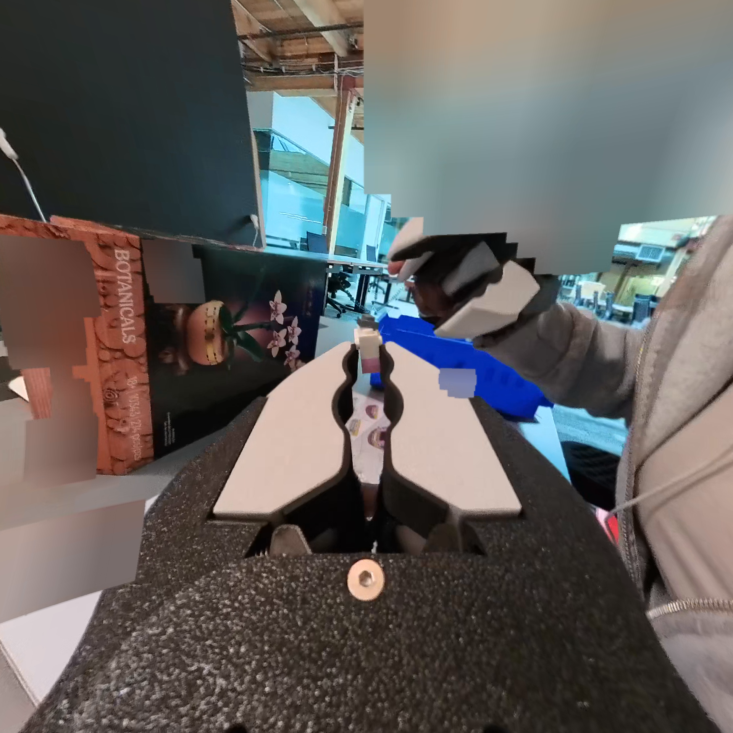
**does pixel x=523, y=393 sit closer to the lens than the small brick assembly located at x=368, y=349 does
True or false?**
False

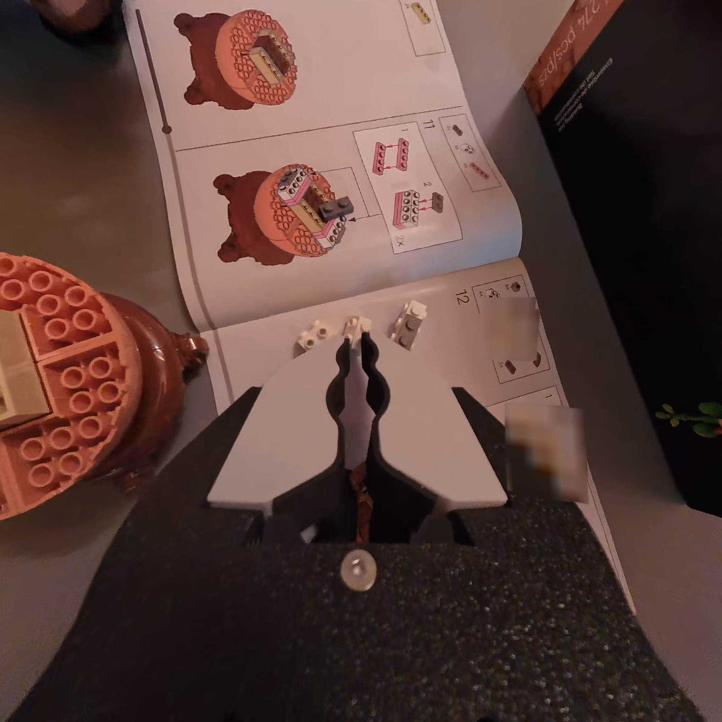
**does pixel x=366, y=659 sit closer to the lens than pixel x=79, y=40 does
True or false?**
True

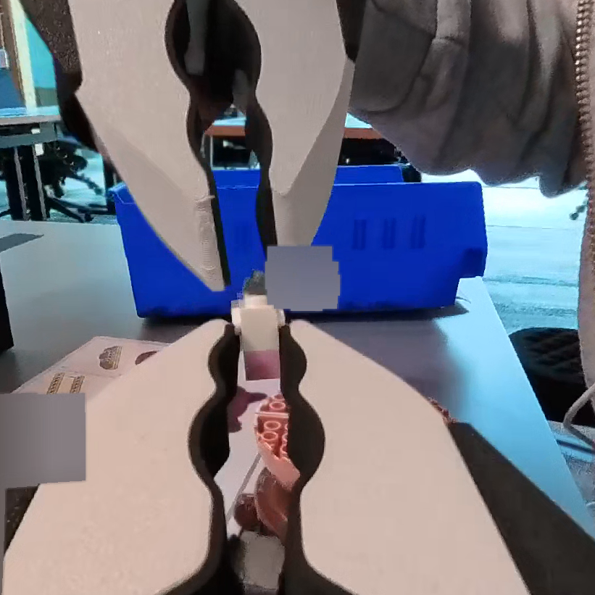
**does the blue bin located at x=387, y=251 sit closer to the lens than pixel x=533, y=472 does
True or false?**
False

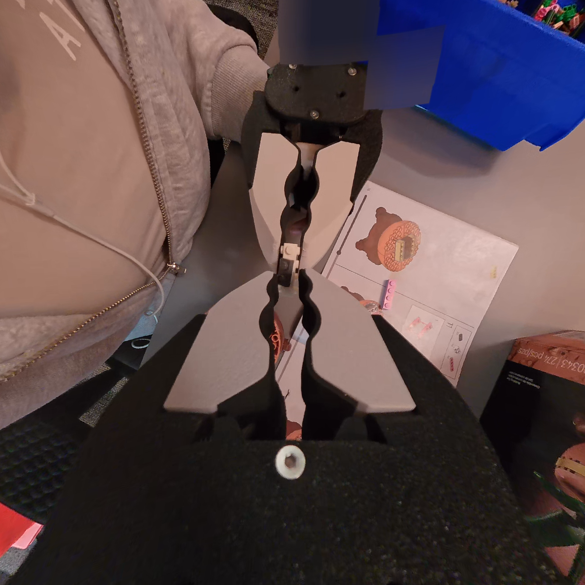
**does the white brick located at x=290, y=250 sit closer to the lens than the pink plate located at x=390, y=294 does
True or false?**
True

